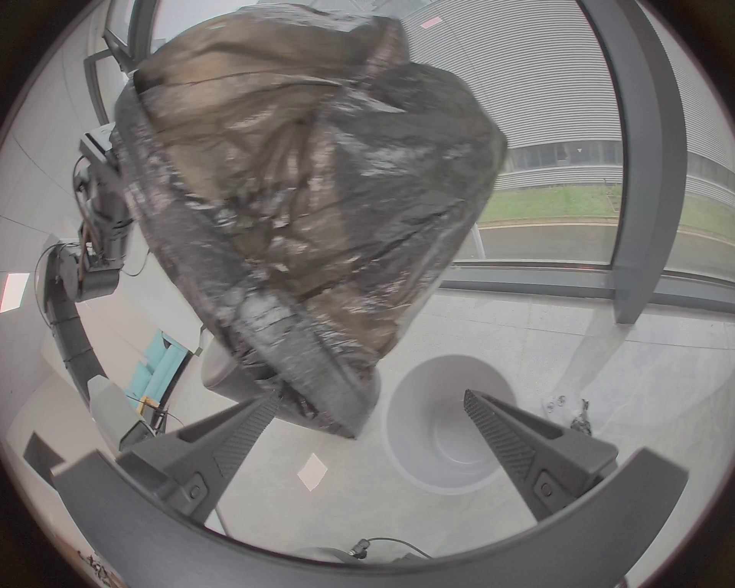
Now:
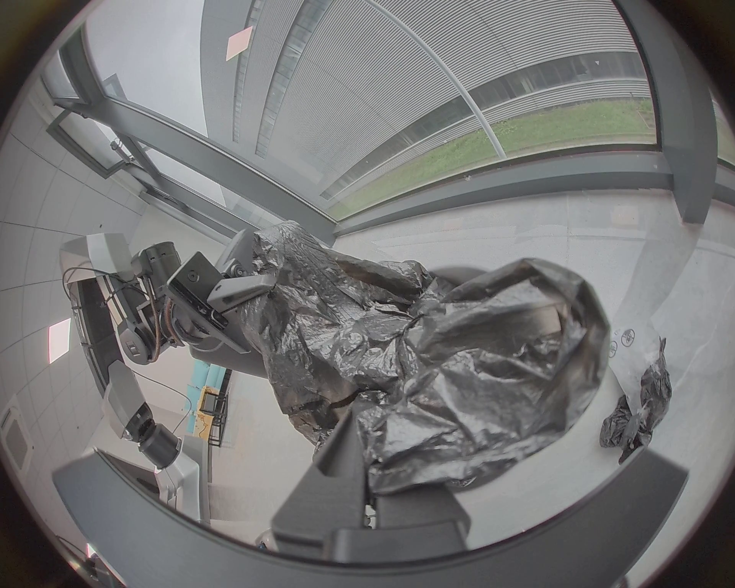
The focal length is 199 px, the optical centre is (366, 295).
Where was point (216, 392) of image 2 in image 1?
[155, 404]
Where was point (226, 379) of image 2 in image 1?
[167, 392]
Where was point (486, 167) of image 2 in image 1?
[473, 262]
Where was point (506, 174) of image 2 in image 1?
[487, 273]
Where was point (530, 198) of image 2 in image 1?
[502, 293]
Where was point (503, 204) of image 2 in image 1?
[480, 294]
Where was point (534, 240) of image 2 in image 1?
[500, 327]
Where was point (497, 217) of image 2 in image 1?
[474, 304]
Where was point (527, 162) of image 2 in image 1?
[505, 266]
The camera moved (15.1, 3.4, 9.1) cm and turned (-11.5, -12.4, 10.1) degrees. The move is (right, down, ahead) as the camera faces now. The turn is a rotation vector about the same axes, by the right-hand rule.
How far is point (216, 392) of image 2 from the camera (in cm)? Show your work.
Same point in image 1: (155, 404)
Lens distortion: too large to triangulate
Depth by eye: about 259.8 cm
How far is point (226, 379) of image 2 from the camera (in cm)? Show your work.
Same point in image 1: (167, 392)
Lens distortion: too large to triangulate
Depth by eye: about 292.1 cm
